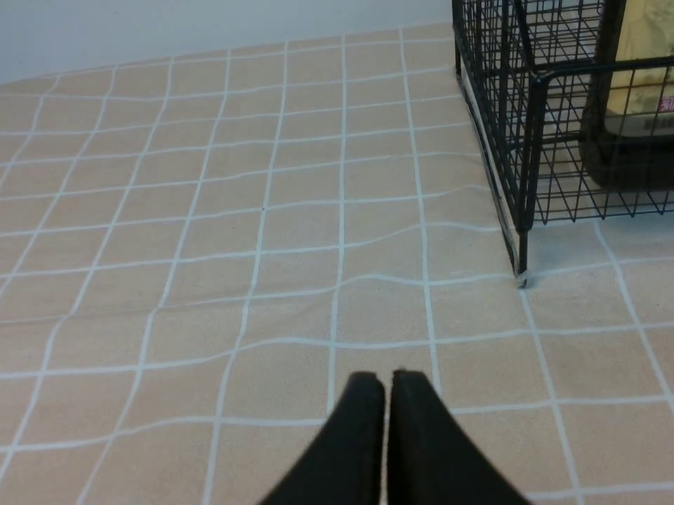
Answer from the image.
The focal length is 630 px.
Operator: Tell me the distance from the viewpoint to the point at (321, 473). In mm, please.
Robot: 79
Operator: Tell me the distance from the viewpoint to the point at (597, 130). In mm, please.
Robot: 284
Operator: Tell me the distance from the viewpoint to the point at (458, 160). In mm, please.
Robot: 399
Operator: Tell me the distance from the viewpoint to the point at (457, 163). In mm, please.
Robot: 396
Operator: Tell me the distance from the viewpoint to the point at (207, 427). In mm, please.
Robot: 271
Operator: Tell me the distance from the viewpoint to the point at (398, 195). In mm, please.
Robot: 379
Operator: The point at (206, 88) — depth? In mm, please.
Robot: 516
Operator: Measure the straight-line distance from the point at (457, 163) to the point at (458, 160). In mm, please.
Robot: 4
